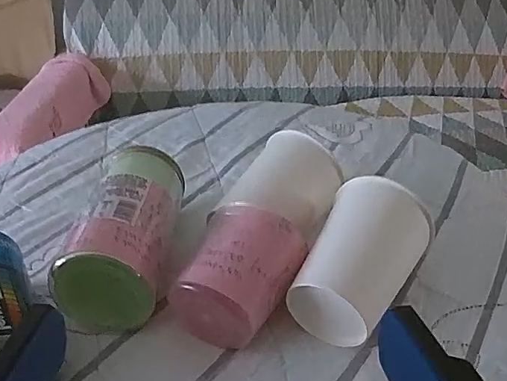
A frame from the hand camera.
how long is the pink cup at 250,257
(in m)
Best guess, 0.09 metres.
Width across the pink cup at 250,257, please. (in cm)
Something like 5 centimetres.
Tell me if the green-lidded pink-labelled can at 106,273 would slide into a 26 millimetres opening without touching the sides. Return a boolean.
False
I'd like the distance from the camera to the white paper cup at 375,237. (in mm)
Depth: 248 millimetres.
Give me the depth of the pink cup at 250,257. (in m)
Around 0.25 metres.
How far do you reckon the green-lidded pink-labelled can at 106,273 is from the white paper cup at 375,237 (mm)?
roughly 152 millimetres
